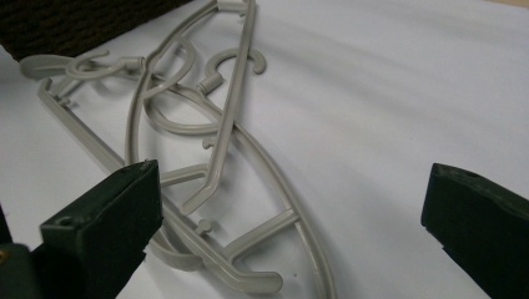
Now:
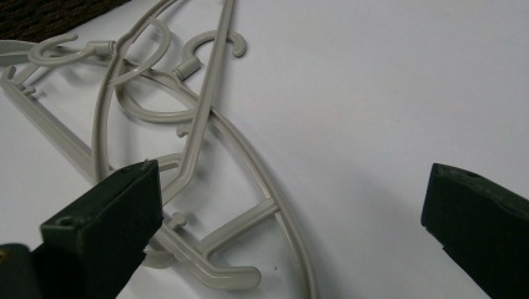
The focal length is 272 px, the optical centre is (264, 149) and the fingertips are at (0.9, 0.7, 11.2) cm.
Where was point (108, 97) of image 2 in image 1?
[139, 109]
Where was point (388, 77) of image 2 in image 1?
[400, 95]
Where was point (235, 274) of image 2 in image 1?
[258, 279]
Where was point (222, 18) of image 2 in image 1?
[243, 35]
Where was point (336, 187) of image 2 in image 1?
[352, 200]
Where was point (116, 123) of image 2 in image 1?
[144, 134]
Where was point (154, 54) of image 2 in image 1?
[180, 69]
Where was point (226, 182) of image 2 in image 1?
[248, 192]
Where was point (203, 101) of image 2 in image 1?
[227, 115]
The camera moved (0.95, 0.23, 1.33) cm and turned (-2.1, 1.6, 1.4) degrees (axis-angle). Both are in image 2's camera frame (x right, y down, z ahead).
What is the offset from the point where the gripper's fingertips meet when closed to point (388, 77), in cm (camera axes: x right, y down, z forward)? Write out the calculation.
In image 1: (400, 95)
Lens distortion: small
Without the rotation = (400, 95) rotated by (2.1, -1.6, -1.4) degrees = (390, 82)
Disparity in y = 82 − 77 = 5 px, too small to triangulate
Depth by eye ≈ 22.8 cm
Right of the camera = (x − centre x) × depth ÷ focal length = (388 − 264) × 22.8 ÷ 272 = 10.4 cm
Down from the camera = (y − centre y) × depth ÷ focal length = (77 − 149) × 22.8 ÷ 272 = -6.0 cm
From the fingertips = (right, down, depth) − fingertips = (10.4, -6.0, 22.8) − (0.9, 0.7, 11.2) = (9.5, -6.7, 11.6) cm
Between the fingers? no
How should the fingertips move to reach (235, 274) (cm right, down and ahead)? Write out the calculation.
In image 1: (258, 279)
Lens distortion: small
Without the rotation = (258, 279) rotated by (2.1, -1.6, -1.4) degrees = (254, 267)
Disparity in x = 254 − 235 = 19 px
Pixels from centre = 254 − 264 = -10 px
Depth = (focal length × move right − pixels from centre × move ahead) ÷ disparity = (272 × 0.95 − (-10) × 1.33) ÷ 19 = (258.4 − (-13.3)) ÷ 19 = 271.7 ÷ 19 = 14.3 cm
Right of the camera = (x − centre x) × depth ÷ focal length = (235 − 264) × 14.3 ÷ 272 = -1.5 cm
Down from the camera = (y − centre y) × depth ÷ focal length = (274 − 149) × 14.3 ÷ 272 = 6.6 cm
From the fingertips = (right, down, depth) − fingertips = (-1.5, 6.6, 14.3) − (0.9, 0.7, 11.2) = (-2.4, 5.9, 3.1) cm
Between the fingers? no
